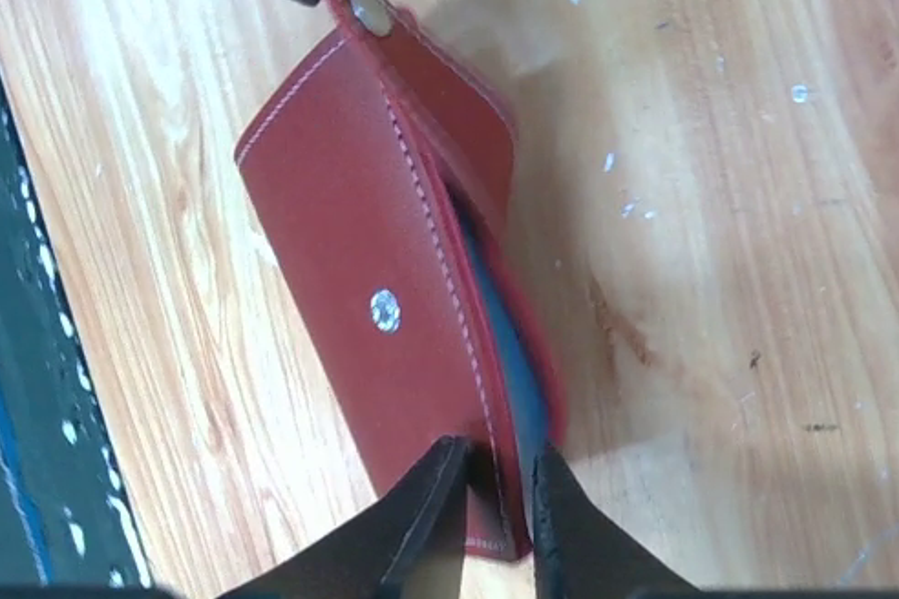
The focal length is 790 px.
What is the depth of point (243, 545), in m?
0.254
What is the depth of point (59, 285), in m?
0.278
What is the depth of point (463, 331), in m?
0.145
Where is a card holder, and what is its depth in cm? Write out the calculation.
Pixel: (380, 139)
Endpoints: (329, 35), (524, 494)
Size in the image = √((524 − 329)² + (494 − 35)²) = 499 px
Real size ≈ 9.3 cm
Depth = focal length × real size ÷ size in the image = 790 × 9.3 ÷ 499 = 14.7 cm
